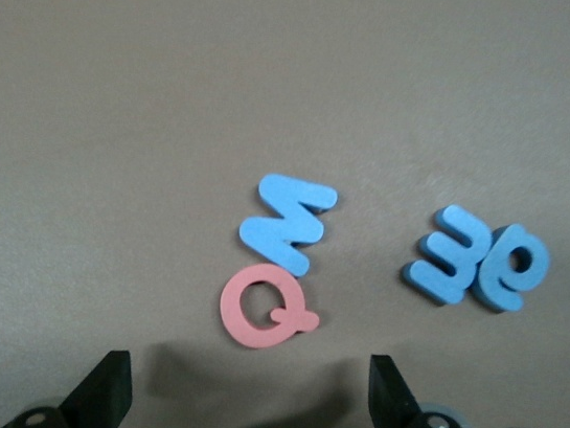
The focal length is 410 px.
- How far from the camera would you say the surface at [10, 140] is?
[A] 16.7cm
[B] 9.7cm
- A
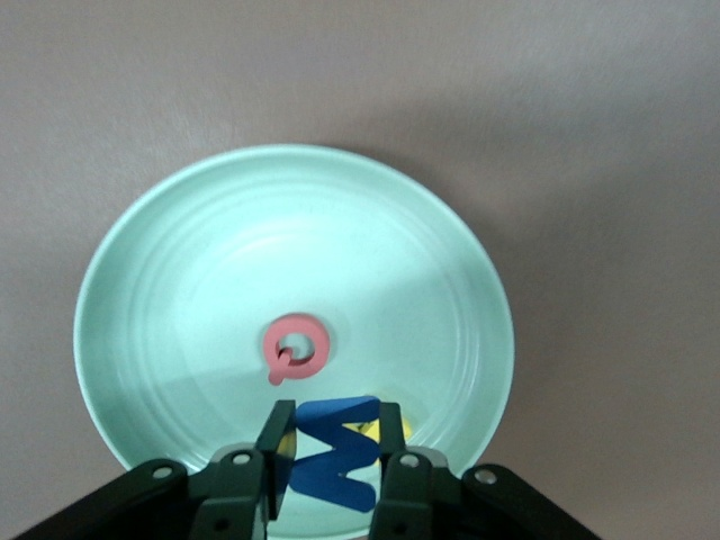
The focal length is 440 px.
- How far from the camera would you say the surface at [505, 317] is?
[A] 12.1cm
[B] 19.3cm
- B
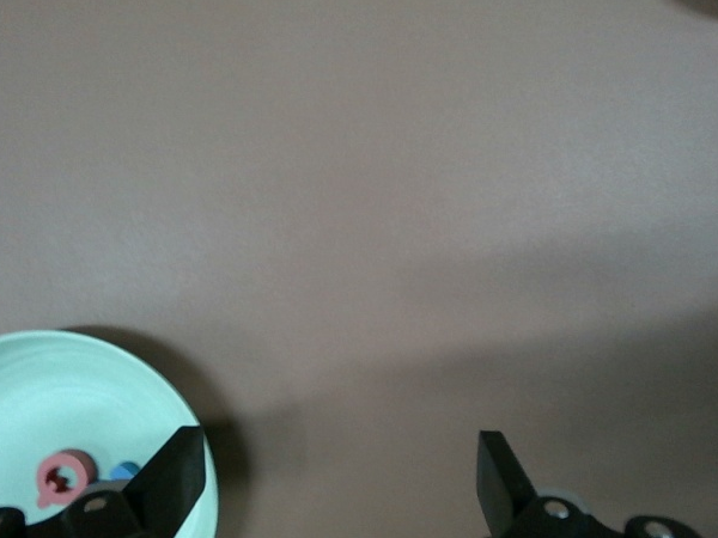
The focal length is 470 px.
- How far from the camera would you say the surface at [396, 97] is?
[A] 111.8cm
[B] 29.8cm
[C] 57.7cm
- B
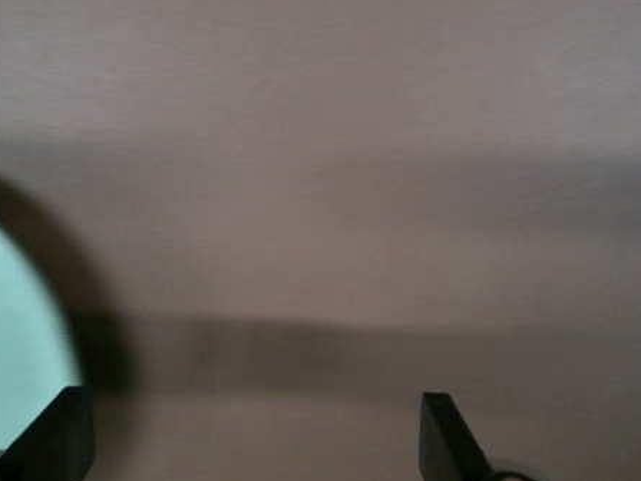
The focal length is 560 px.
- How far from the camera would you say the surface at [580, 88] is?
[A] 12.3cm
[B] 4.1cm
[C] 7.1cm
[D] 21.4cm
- D
